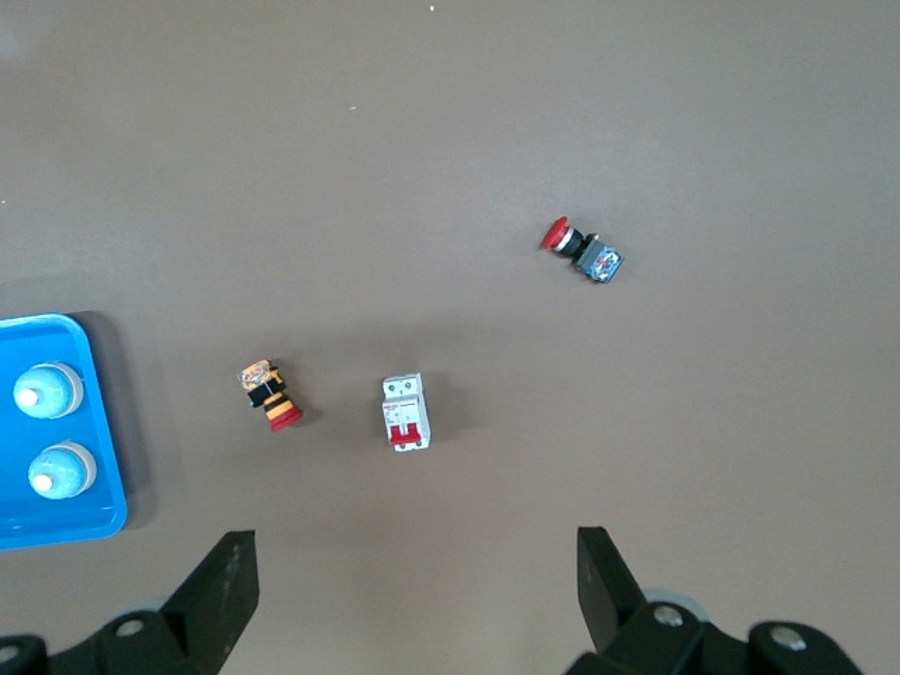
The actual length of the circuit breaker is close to 7.7 cm.
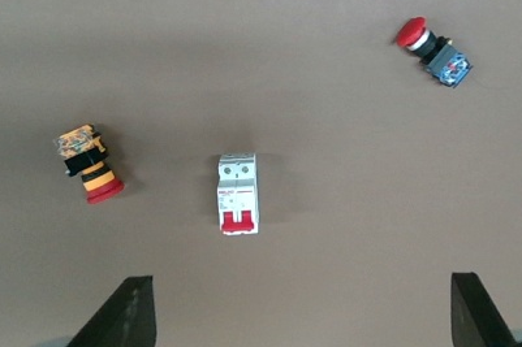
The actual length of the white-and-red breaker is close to 7.9 cm.
